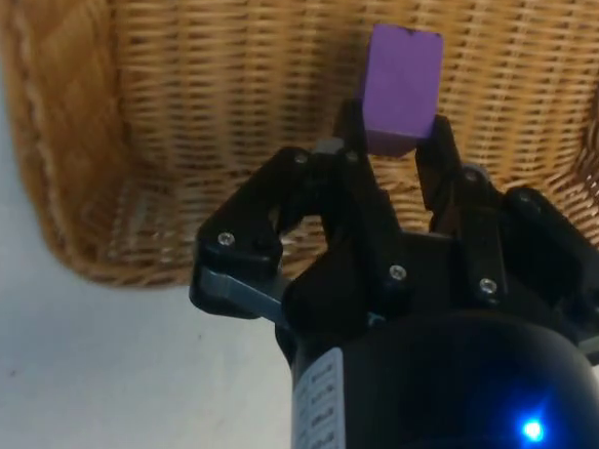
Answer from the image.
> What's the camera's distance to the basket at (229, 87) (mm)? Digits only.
277
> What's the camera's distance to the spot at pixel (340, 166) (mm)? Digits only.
178
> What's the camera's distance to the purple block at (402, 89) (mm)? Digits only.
219
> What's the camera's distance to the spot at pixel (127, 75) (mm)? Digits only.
267
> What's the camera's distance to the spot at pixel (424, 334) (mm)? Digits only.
117
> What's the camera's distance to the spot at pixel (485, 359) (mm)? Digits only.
111
